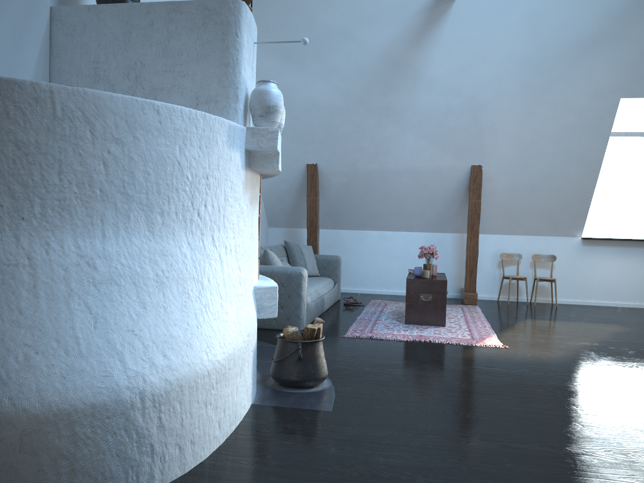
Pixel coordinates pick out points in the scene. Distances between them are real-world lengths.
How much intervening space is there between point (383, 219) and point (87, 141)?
6.19 meters

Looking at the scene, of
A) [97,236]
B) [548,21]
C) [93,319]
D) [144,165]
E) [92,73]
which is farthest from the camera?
[548,21]

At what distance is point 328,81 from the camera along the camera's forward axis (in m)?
6.87

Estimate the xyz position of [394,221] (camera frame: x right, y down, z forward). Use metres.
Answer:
(1.06, -0.30, 8.21)

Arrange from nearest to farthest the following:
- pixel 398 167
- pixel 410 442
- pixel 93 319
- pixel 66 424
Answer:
pixel 66 424 → pixel 93 319 → pixel 410 442 → pixel 398 167

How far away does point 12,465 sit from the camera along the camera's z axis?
1879 millimetres

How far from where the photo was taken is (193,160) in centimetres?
272

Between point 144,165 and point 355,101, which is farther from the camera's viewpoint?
point 355,101

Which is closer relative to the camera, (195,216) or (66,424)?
(66,424)

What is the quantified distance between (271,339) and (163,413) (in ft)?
9.21

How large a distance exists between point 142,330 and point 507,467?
5.53 feet

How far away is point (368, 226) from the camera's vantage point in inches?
329

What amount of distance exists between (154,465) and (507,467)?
1511 mm

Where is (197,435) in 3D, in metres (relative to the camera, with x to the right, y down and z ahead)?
(-0.54, 0.83, 2.40)

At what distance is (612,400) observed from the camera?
3.49 meters

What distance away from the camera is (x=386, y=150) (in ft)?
24.3

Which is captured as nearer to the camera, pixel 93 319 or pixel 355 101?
pixel 93 319

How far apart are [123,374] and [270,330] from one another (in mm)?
3330

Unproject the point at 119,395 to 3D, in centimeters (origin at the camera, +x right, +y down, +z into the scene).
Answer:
(-74, 56, 204)

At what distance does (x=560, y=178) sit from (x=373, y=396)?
506 cm

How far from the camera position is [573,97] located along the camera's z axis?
6499 mm

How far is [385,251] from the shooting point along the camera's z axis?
8.37m

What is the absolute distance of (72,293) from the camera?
2177 millimetres
